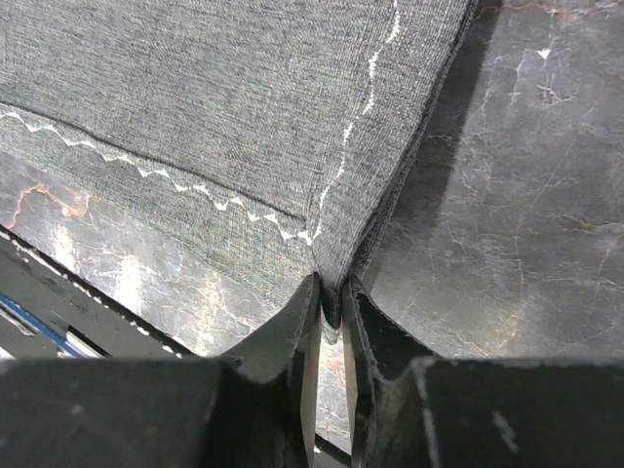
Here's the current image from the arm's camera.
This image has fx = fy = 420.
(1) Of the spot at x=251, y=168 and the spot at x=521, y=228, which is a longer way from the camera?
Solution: the spot at x=251, y=168
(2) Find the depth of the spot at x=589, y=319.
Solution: 13.5 centimeters
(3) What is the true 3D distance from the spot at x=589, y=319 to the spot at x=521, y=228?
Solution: 3.8 centimeters
